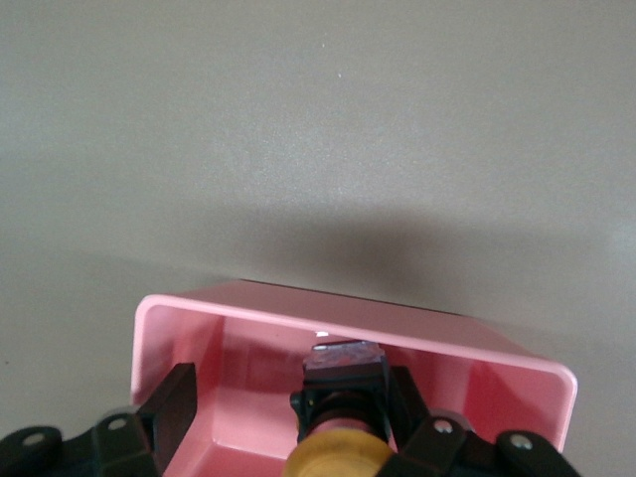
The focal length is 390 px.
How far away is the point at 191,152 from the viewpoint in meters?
0.195

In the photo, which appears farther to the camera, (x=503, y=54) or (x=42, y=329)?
(x=42, y=329)

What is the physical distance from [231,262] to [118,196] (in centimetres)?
7.0

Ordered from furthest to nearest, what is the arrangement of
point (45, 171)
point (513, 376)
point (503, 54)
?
point (45, 171) → point (503, 54) → point (513, 376)

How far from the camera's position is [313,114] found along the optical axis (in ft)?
0.614

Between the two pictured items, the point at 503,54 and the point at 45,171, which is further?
the point at 45,171

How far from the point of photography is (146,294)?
20.6cm

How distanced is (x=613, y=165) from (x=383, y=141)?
4.19 inches

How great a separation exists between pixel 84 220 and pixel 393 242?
16.3 cm

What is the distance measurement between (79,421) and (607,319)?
28.6 cm

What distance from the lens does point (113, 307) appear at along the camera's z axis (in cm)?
20.8

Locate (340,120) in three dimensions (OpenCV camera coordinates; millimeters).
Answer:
(10, -58, 186)

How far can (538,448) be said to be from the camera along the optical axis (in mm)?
97

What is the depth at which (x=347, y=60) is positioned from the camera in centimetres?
18.3

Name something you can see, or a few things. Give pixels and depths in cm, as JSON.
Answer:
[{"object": "yellow button", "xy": [340, 452], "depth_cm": 11.0}]

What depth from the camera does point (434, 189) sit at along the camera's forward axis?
18.5cm

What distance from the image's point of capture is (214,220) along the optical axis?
19.8 cm

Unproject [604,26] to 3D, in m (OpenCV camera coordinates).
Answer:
(0.127, -0.095, 0.170)
